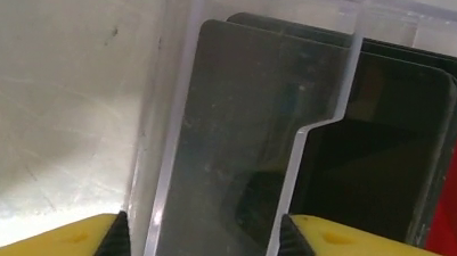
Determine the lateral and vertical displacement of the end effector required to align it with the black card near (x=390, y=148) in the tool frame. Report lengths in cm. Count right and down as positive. (4.1, -1.3)
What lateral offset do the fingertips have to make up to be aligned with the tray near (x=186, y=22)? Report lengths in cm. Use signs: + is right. -0.4
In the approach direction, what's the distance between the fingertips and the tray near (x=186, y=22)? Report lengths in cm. 4.0
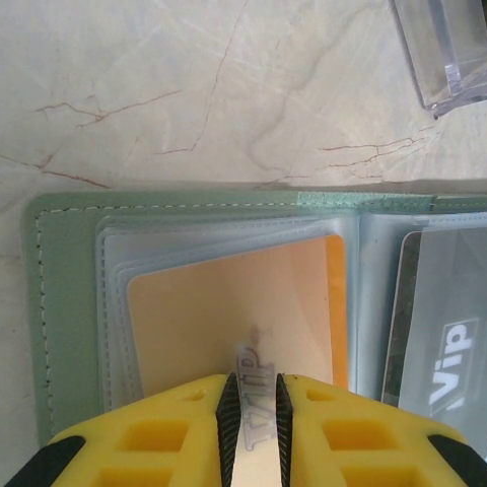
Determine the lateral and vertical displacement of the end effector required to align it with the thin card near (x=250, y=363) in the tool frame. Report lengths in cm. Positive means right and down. (-0.1, -0.4)
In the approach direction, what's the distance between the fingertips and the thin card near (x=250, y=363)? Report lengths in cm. 0.6
